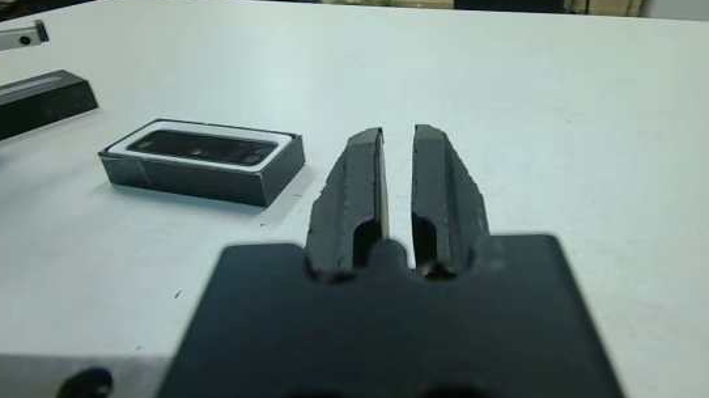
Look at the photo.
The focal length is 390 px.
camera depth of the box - 8.6in.
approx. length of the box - 4.4in.
